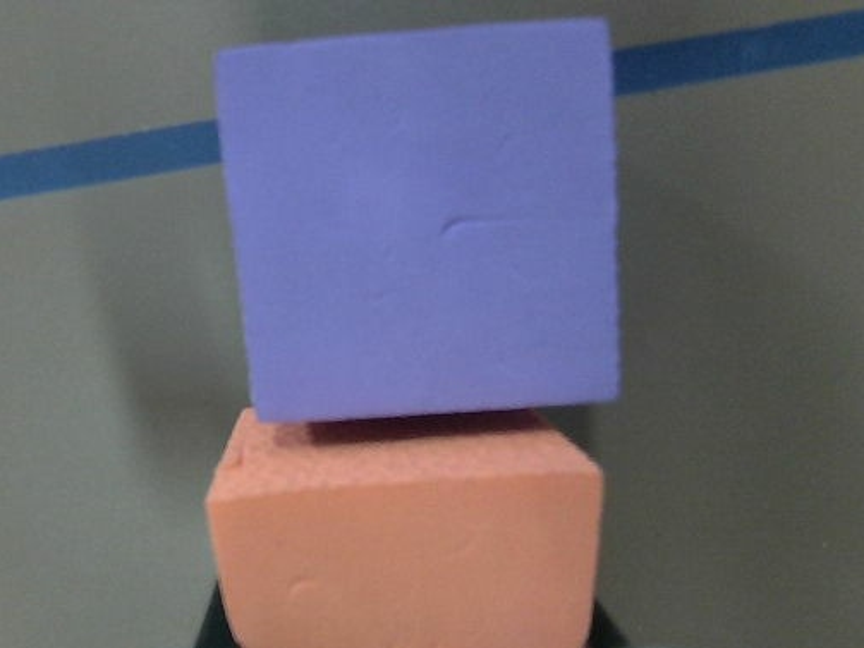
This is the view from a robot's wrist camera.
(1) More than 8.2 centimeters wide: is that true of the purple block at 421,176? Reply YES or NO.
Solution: NO
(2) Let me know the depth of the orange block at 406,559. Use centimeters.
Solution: approximately 11.6 centimeters
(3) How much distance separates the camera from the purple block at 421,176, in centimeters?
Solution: approximately 12.5 centimeters
